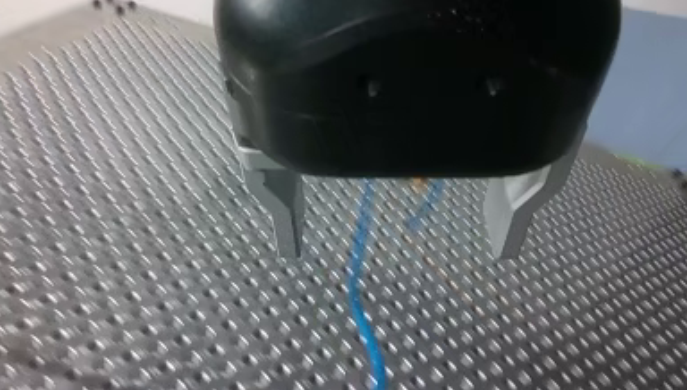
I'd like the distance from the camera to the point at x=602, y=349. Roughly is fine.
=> 39 centimeters
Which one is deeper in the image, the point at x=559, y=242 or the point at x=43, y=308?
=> The point at x=559, y=242
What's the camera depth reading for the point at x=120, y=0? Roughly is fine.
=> 72 centimeters
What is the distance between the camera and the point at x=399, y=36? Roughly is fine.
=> 8 centimeters
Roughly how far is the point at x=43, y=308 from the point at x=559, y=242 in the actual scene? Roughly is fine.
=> 41 centimeters
